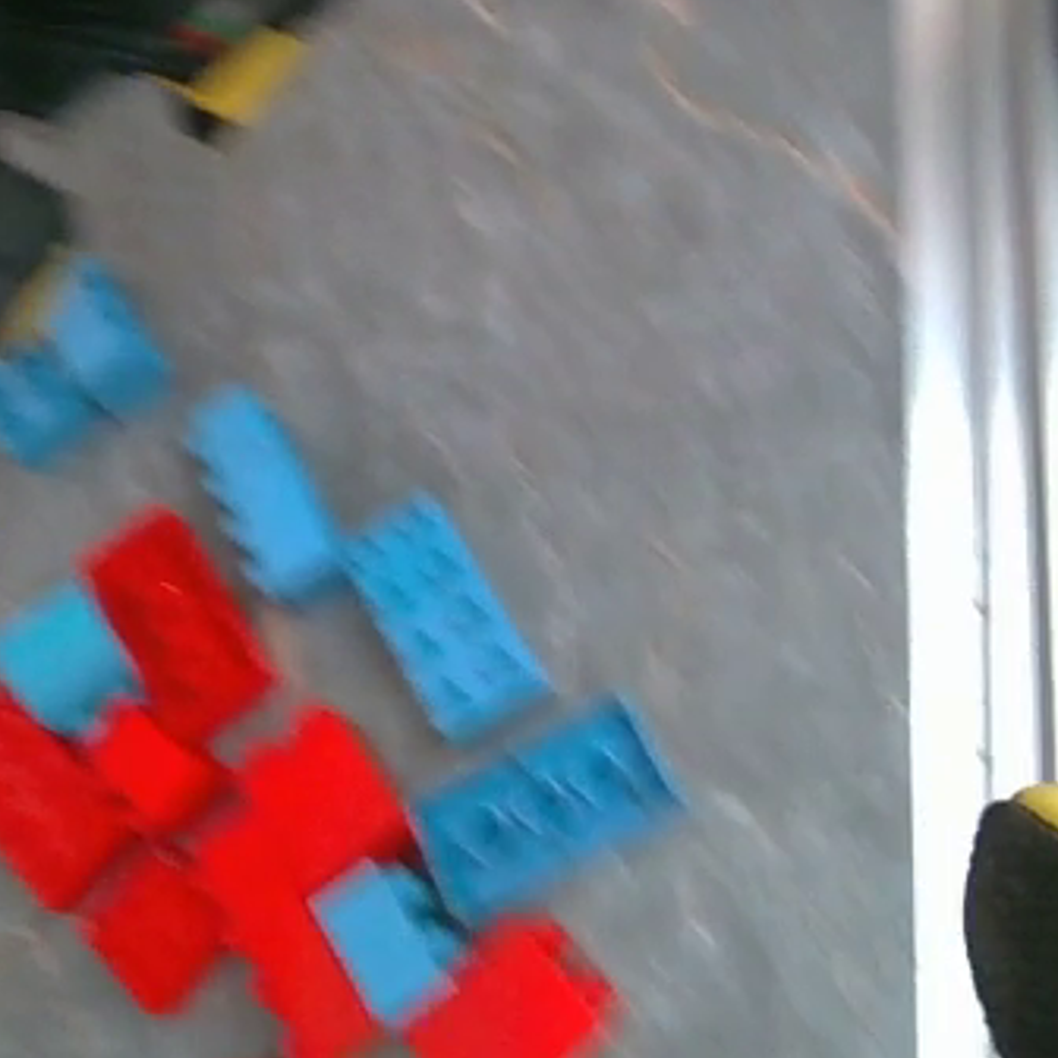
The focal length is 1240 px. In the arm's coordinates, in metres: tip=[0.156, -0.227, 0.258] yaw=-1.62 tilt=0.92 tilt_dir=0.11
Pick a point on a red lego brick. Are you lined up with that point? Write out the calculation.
Red lego brick: pixel (33, 801)
Going straight down, the gripper lands at: (642, 939)
Error right in the picture: about -0.165 m
Error up in the picture: about 0.037 m
Picture right, in the arm's axes = (cos(yaw), sin(yaw)) = (cos(-1.62), sin(-1.62)) = (-0.049, -0.999)
Picture up, in the arm's axes = (-sin(yaw), cos(yaw)) = (0.999, -0.049)
Move = error right * picture right + error up * picture up = -0.165 * (-0.049, -0.999) + 0.037 * (0.999, -0.049) = (0.045, 0.163) m
New position = tip + move = (0.156, -0.227) + (0.045, 0.163) = (0.201, -0.064) m
Length of the move = sqrt(0.045^2 + 0.163^2) = 0.169 m
Lined up (within 0.02 m)? 0.169 >= 0.02, so no
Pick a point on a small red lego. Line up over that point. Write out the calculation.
Small red lego: pixel (152, 927)
Going straight down, the gripper lands at: (642, 939)
Error right in the picture: about -0.126 m
Error up in the picture: about 0.004 m
Picture right, in the arm's axes = (cos(yaw), sin(yaw)) = (cos(-1.62), sin(-1.62)) = (-0.049, -0.999)
Picture up, in the arm's axes = (-sin(yaw), cos(yaw)) = (0.999, -0.049)
Move = error right * picture right + error up * picture up = -0.126 * (-0.049, -0.999) + 0.004 * (0.999, -0.049) = (0.010, 0.126) m
New position = tip + move = (0.156, -0.227) + (0.010, 0.126) = (0.166, -0.101) m
Length of the move = sqrt(0.010^2 + 0.126^2) = 0.126 m
Lined up to begin with (within 0.02 m)? 0.126 >= 0.02, so no
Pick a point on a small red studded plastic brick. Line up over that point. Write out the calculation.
Small red studded plastic brick: pixel (165, 785)
Going straight down, the gripper lands at: (642, 939)
Error right in the picture: about -0.120 m
Error up in the picture: about 0.038 m
Picture right, in the arm's axes = (cos(yaw), sin(yaw)) = (cos(-1.62), sin(-1.62)) = (-0.049, -0.999)
Picture up, in the arm's axes = (-sin(yaw), cos(yaw)) = (0.999, -0.049)
Move = error right * picture right + error up * picture up = -0.120 * (-0.049, -0.999) + 0.038 * (0.999, -0.049) = (0.044, 0.118) m
New position = tip + move = (0.156, -0.227) + (0.044, 0.118) = (0.200, -0.109) m
Length of the move = sqrt(0.044^2 + 0.118^2) = 0.126 m
Lined up to begin with (within 0.02 m)? 0.126 >= 0.02, so no
